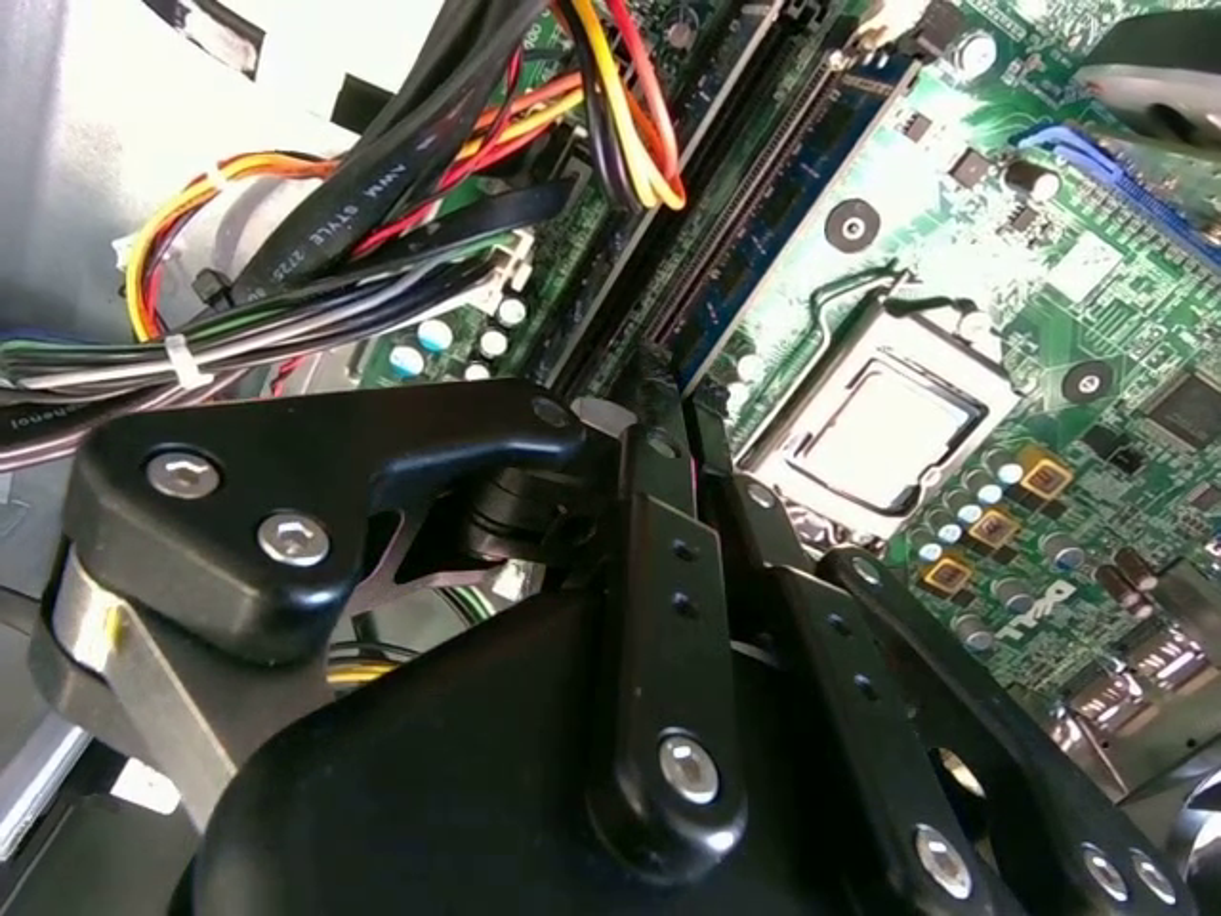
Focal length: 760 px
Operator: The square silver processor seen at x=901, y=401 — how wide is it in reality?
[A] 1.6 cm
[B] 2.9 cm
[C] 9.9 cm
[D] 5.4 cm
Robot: [D] 5.4 cm
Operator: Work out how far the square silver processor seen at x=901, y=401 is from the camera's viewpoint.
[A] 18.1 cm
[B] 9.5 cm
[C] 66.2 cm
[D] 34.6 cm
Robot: [A] 18.1 cm
